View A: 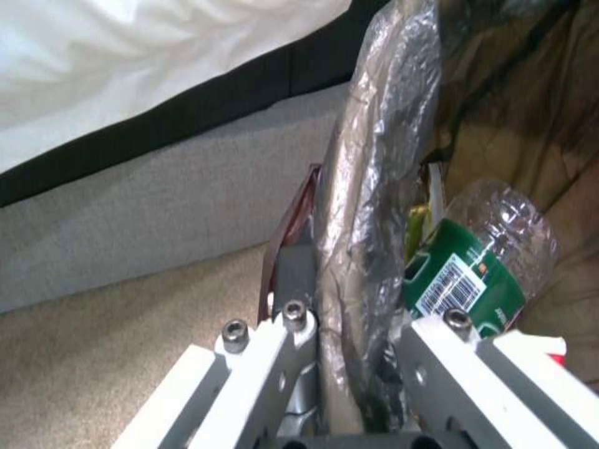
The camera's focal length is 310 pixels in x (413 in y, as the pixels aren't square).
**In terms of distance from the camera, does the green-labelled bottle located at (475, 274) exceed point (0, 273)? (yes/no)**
No.

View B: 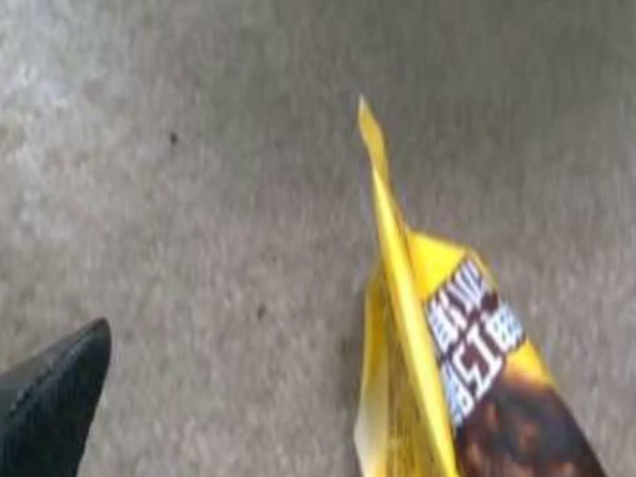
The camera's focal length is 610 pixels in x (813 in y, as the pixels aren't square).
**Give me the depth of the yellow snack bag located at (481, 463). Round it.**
The camera is 0.14 metres from the yellow snack bag located at (481, 463).

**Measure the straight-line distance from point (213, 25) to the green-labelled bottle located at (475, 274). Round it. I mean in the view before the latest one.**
That's roughly 0.22 metres.

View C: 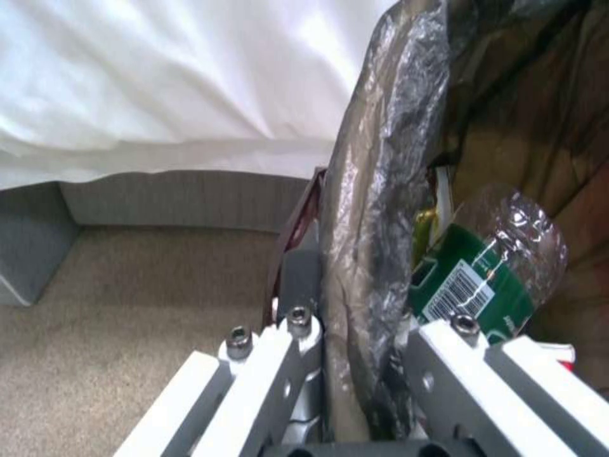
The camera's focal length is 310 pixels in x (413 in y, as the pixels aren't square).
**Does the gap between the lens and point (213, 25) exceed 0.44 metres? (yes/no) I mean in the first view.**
No.

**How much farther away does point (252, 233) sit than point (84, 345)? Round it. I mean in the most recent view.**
Point (252, 233) sits 0.14 metres further back.

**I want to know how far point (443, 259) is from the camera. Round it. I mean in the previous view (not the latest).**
0.18 metres, roughly.

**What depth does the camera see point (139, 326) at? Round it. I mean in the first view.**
The depth is 0.46 metres.

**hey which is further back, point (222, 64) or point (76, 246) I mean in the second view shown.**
Looks like point (222, 64).

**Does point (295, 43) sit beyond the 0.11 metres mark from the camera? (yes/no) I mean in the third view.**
Yes.

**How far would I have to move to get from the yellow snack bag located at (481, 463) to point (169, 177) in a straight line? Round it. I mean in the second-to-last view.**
roughly 0.13 metres

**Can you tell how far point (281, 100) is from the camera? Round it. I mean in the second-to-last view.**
Depth: 0.22 metres.

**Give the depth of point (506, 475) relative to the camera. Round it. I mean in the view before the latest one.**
I'd estimate 0.14 metres.

